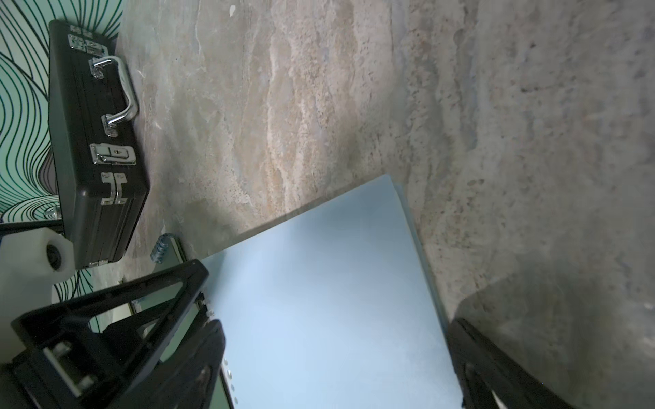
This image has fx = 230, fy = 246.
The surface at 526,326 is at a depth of 8.4 cm.
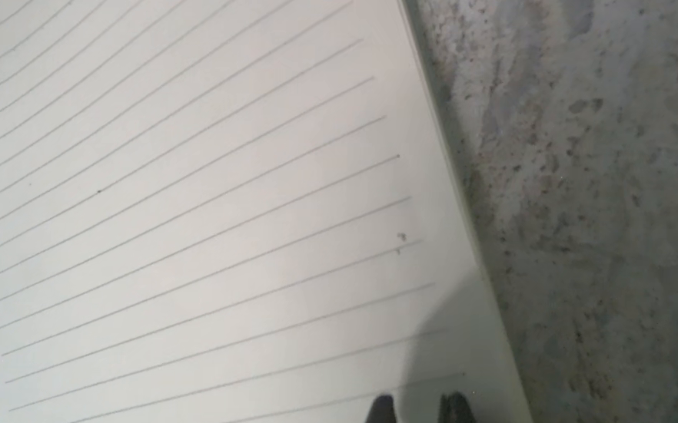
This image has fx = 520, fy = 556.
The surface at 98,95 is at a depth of 16.2 cm.
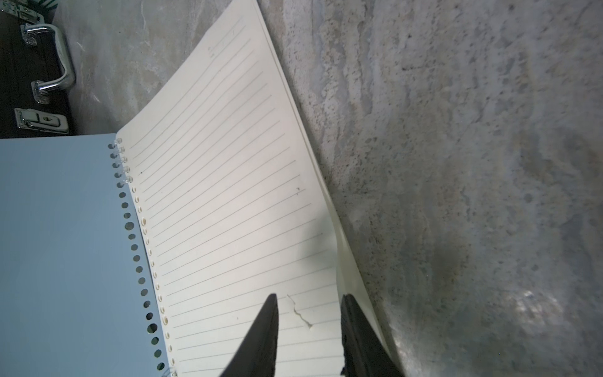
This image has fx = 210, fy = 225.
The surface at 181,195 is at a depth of 17.5 cm.
